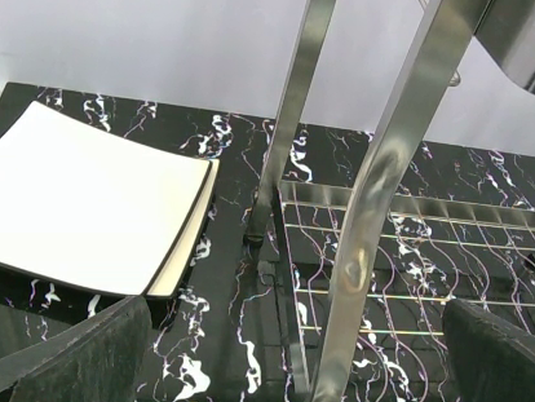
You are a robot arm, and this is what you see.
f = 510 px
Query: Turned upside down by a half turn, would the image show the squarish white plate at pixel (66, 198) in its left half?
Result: No
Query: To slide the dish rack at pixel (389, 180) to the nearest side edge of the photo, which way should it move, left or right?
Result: Right
